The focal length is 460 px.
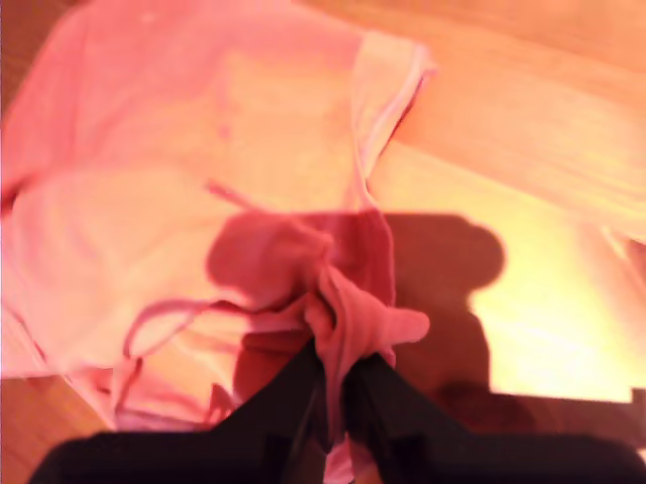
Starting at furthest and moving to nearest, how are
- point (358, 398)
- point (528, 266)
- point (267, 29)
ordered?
point (267, 29), point (528, 266), point (358, 398)

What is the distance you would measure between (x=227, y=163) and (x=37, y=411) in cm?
15.5

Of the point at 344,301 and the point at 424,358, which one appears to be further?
the point at 424,358

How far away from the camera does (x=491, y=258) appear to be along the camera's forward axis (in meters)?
0.18

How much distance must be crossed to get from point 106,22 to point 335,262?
187mm

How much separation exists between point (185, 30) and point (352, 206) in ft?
0.43

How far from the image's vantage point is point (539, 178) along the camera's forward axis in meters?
0.18

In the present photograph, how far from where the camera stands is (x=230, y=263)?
0.636 ft

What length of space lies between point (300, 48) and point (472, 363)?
6.18 inches

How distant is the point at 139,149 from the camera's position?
0.23 m

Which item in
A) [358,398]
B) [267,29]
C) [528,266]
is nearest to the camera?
[358,398]

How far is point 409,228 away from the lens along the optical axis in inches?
7.62

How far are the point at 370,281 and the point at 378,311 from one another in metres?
0.07

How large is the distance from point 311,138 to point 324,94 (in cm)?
2.1

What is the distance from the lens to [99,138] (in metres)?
0.23

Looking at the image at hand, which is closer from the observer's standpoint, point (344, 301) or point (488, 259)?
point (344, 301)

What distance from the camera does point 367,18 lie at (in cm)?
21.9

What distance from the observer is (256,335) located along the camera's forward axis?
180 millimetres

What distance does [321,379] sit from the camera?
0.329 ft

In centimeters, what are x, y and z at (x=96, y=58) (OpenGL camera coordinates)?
(-12.3, 9.7, -24.5)

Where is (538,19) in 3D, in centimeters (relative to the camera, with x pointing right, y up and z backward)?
(8.9, 9.5, -19.6)

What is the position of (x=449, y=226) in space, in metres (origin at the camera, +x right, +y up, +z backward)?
(0.050, 0.006, -0.189)

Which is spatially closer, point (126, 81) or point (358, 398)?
point (358, 398)
